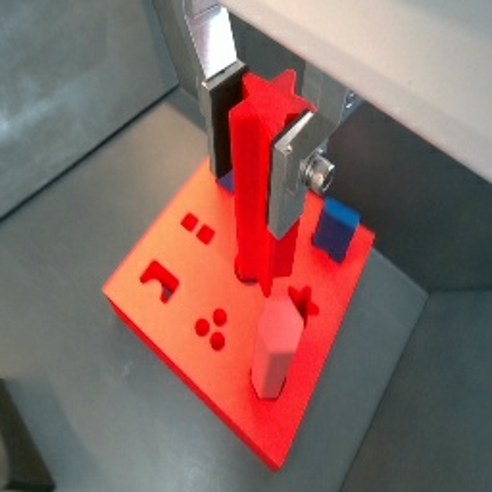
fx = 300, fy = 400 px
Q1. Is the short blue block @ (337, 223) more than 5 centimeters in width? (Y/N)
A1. N.

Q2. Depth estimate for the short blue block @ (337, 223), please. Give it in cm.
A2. 32.0 centimeters.

